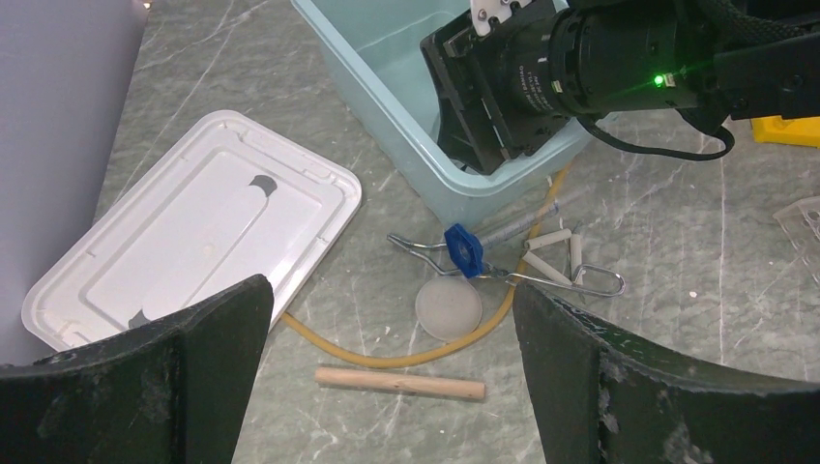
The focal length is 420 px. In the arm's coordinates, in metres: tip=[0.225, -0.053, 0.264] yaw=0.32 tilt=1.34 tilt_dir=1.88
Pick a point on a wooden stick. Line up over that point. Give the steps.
Wooden stick: at (434, 386)
Spot straight below the gripper: (394, 374)
Gap right in the picture ≈ 0.036 m
Gap up in the picture ≈ -0.010 m
Picture right, in the arm's axes = (cos(yaw), sin(yaw)) = (cos(0.32), sin(0.32)) = (0.949, 0.315)
Picture up, in the arm's axes = (-sin(yaw), cos(yaw)) = (-0.315, 0.949)
Move = gap right · picture right + gap up · picture up = 0.036 · (0.949, 0.315) + (-0.010) · (-0.315, 0.949) = (0.037, 0.002) m
New position = tip + move = (0.225, -0.053) + (0.037, 0.002) = (0.262, -0.051) m
Distance to move = √(0.037² + 0.002²) = 0.037 m
Already lined up (within 0.02 m)? 0.037 ≥ 0.02, so no
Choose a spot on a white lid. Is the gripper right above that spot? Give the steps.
White lid: at (237, 212)
Spot straight below the gripper: (394, 374)
Gap right in the picture ≈ -0.173 m
Gap up in the picture ≈ 0.166 m
Picture right, in the arm's axes = (cos(yaw), sin(yaw)) = (cos(0.32), sin(0.32)) = (0.949, 0.315)
Picture up, in the arm's axes = (-sin(yaw), cos(yaw)) = (-0.315, 0.949)
Move = gap right · picture right + gap up · picture up = -0.173 · (0.949, 0.315) + 0.166 · (-0.315, 0.949) = (-0.216, 0.103) m
New position = tip + move = (0.225, -0.053) + (-0.216, 0.103) = (0.009, 0.050) m
Distance to move = √((-0.216)² + 0.103²) = 0.239 m
Lined up (within 0.02 m)? 0.239 ≥ 0.02, so no
